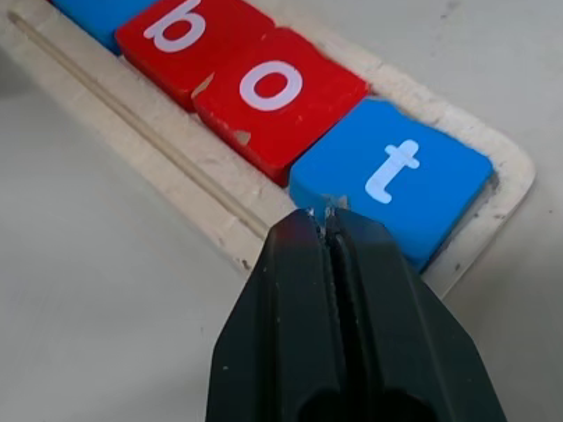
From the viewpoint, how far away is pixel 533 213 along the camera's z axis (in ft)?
0.39

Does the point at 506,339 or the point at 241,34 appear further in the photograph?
the point at 241,34

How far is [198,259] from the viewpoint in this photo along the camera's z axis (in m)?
0.12

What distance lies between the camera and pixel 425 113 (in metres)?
0.13

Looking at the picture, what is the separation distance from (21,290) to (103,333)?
0.88 inches

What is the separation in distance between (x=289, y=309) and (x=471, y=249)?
0.195 ft

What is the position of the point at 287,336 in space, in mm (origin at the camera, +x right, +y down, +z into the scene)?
(1, 15, 65)

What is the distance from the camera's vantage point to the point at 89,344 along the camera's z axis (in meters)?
0.11

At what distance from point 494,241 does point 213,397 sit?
75mm

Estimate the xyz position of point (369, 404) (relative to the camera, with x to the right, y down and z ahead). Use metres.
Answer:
(0.010, 0.021, 0.061)

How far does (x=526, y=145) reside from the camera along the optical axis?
0.411 feet

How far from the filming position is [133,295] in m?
0.12

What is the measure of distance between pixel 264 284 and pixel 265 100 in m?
0.06

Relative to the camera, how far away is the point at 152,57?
0.438 ft

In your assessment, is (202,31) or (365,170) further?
(202,31)

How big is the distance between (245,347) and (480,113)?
0.295 ft

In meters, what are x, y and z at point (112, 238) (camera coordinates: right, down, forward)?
(-0.038, 0.006, 0.123)

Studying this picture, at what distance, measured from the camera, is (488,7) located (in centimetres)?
14.6

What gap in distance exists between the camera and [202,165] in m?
0.12

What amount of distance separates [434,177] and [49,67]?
107 mm

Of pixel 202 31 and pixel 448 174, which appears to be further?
pixel 202 31
